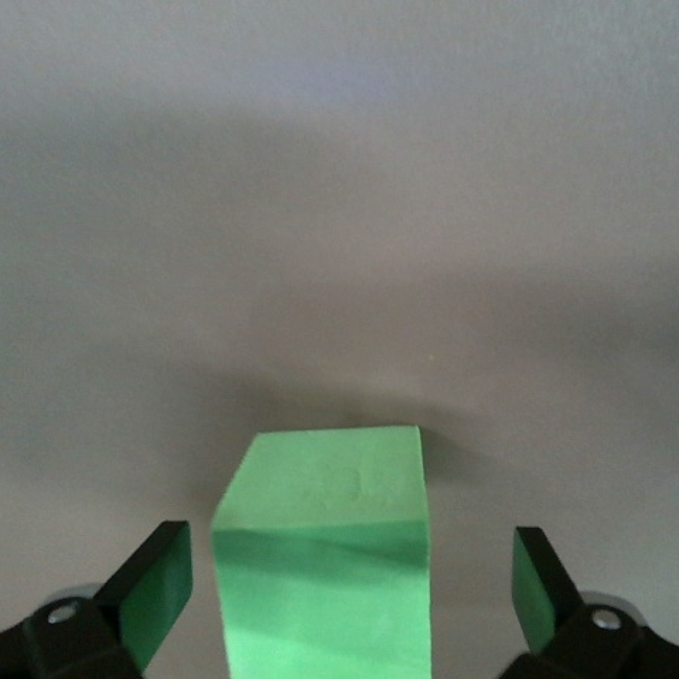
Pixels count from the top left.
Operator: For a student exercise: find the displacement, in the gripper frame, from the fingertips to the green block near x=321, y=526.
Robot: 0.6 centimetres left, then 1.8 centimetres up, then 2.4 centimetres back.
